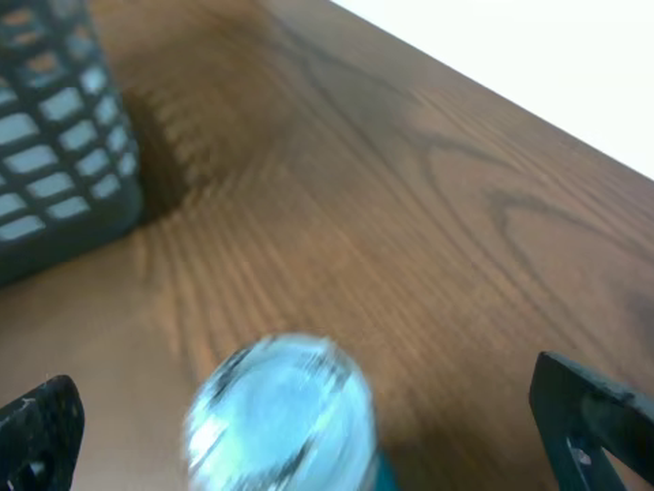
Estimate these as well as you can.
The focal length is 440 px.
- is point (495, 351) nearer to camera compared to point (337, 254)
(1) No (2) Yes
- (2)
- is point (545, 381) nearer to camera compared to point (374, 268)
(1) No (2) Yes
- (2)
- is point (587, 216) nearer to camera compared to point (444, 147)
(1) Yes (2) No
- (1)
